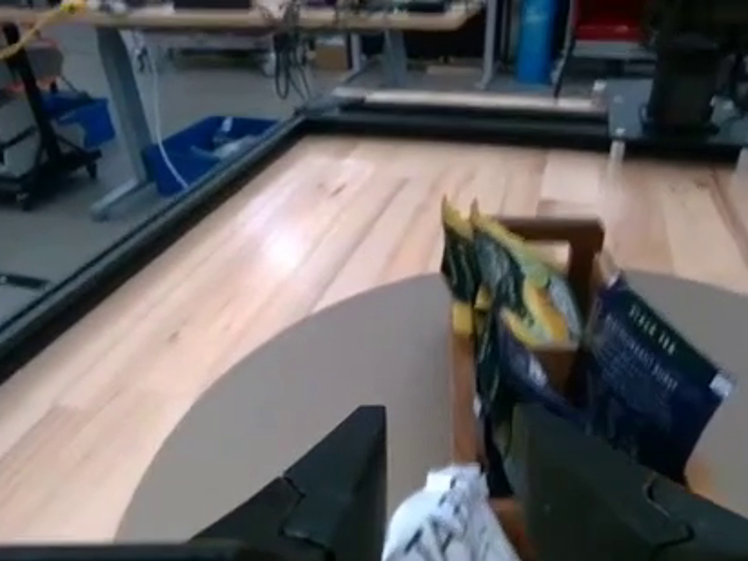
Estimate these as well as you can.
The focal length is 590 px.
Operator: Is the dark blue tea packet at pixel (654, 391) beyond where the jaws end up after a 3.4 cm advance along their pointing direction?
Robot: yes
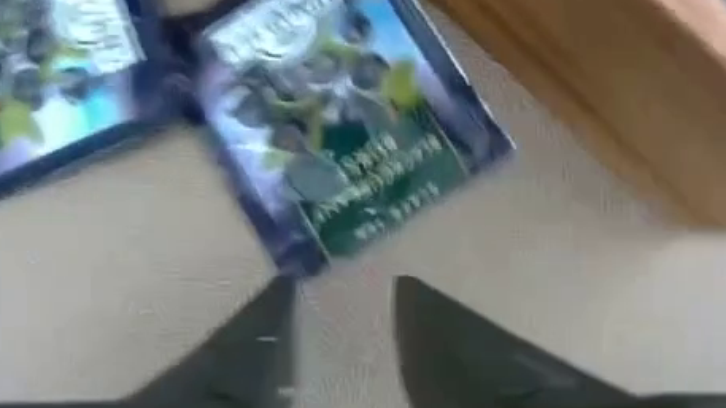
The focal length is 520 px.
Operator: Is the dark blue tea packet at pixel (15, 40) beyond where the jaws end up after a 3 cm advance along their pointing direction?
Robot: yes
